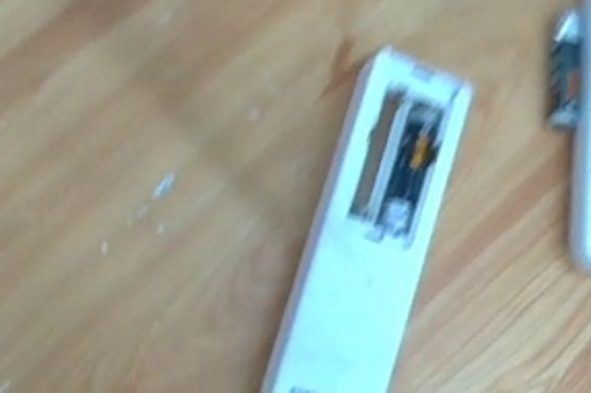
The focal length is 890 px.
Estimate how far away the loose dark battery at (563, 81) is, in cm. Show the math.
Physical span ≈ 4.4 cm
Opposite edges: (563, 11), (563, 128)
Span in pixels = 128 - 11 = 117 px
Distance from the camera = focal length * physical span / span in pixels = 890 * 4.4 / 117 = 33.5 cm
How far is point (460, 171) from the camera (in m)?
0.31
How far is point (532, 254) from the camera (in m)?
0.32
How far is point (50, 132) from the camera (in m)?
0.27
